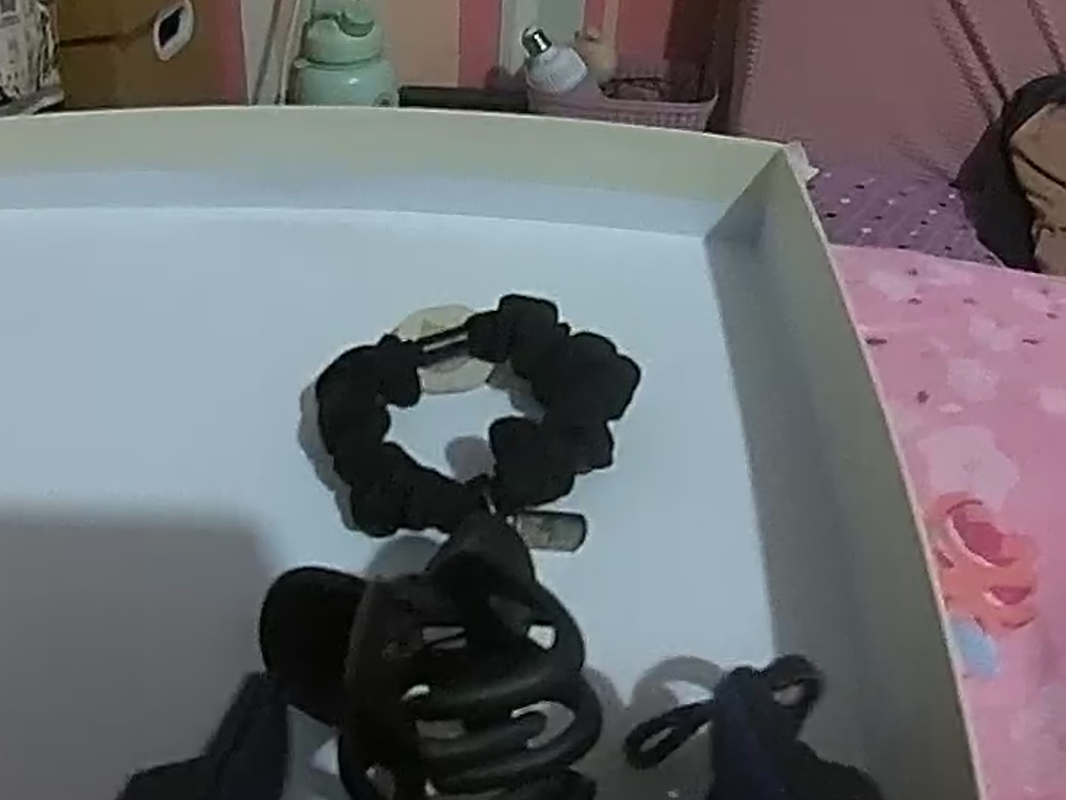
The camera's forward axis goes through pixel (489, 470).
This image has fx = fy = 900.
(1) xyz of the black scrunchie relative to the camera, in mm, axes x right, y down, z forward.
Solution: (19, -13, 183)
